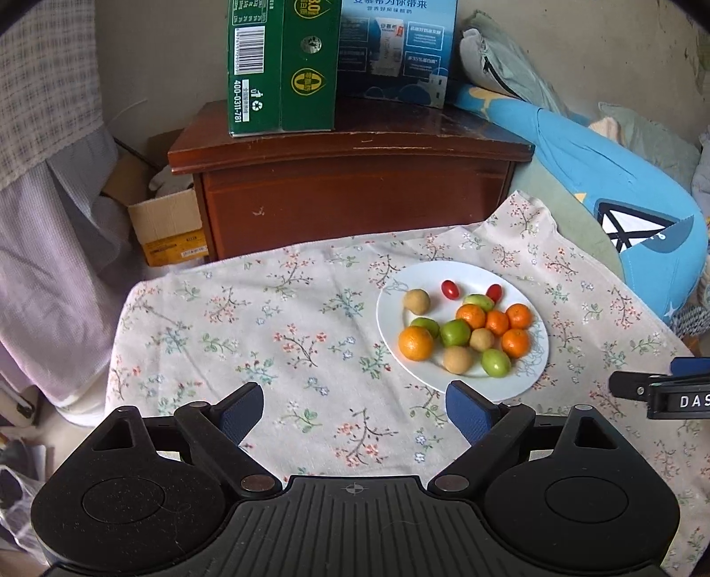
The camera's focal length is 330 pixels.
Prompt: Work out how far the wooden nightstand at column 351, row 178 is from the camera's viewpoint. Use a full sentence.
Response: The distance from the camera to the wooden nightstand at column 351, row 178 is 38.8 cm.

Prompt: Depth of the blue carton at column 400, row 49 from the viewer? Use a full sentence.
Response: The blue carton at column 400, row 49 sits 45.4 cm from the camera.

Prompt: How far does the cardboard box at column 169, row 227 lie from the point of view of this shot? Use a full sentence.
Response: The estimated depth of the cardboard box at column 169, row 227 from the camera is 46.7 cm.

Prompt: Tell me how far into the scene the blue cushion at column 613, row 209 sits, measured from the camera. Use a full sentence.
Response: By my estimate, the blue cushion at column 613, row 209 is 30.4 cm from the camera.

